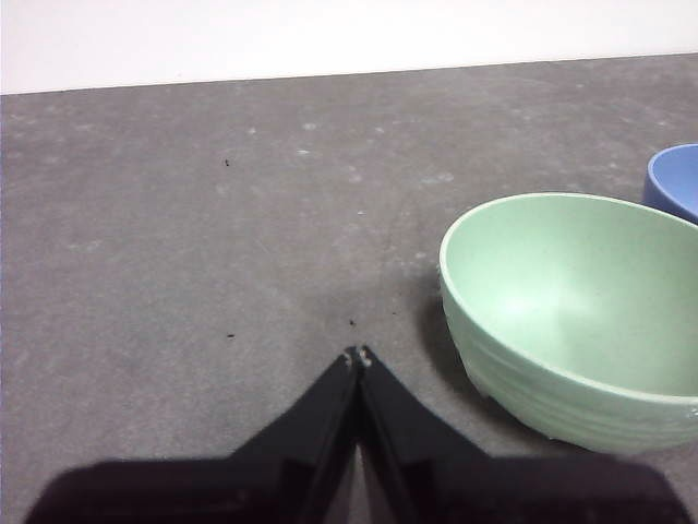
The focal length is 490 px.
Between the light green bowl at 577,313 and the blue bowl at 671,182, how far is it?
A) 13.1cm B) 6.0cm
A
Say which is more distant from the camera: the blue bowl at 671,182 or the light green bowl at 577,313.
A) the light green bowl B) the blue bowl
B
